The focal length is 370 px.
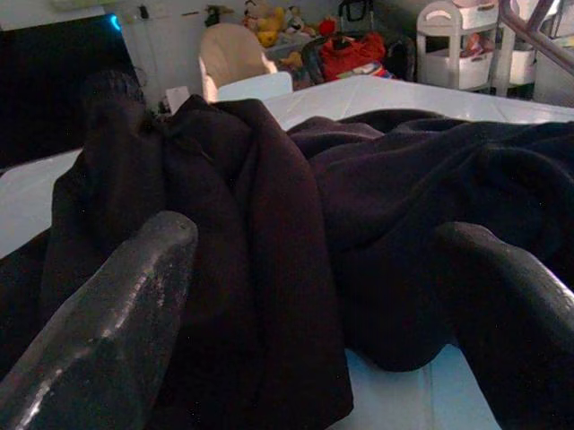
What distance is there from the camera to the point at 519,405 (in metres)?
0.07

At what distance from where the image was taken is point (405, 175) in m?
0.18

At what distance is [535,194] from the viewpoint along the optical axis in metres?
0.14

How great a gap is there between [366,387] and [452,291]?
9.2 cm

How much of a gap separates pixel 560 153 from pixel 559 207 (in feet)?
0.08

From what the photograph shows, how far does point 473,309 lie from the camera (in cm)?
8.2

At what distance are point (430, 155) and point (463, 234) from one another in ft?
0.35

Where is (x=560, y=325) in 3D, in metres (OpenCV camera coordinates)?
(0.043, 0.018, 0.059)

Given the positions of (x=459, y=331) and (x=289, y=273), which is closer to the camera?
(x=459, y=331)

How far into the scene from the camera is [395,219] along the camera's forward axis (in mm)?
160

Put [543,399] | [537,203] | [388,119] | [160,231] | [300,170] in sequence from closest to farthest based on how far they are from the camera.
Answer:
1. [543,399]
2. [160,231]
3. [537,203]
4. [300,170]
5. [388,119]

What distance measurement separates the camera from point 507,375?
70 mm

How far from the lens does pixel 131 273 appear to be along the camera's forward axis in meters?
0.07

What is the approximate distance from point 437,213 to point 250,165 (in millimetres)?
93

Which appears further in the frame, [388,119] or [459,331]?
[388,119]

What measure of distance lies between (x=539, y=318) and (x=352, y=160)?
159mm

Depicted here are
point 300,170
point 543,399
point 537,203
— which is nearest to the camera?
point 543,399

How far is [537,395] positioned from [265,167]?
0.14 metres

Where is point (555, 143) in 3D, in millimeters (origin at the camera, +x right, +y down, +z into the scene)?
(108, -28, 149)

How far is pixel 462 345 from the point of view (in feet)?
0.29

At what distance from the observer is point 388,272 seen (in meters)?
0.15

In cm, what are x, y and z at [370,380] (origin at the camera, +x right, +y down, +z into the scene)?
(3.6, 7.6, 16.5)

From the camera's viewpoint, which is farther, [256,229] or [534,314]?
[256,229]
